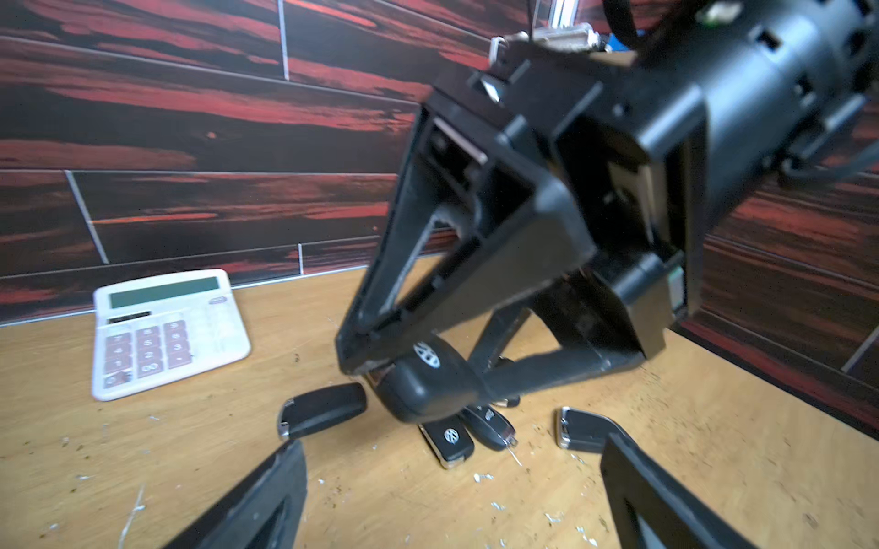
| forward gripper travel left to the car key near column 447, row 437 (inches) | 5 |
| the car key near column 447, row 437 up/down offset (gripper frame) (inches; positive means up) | -6 |
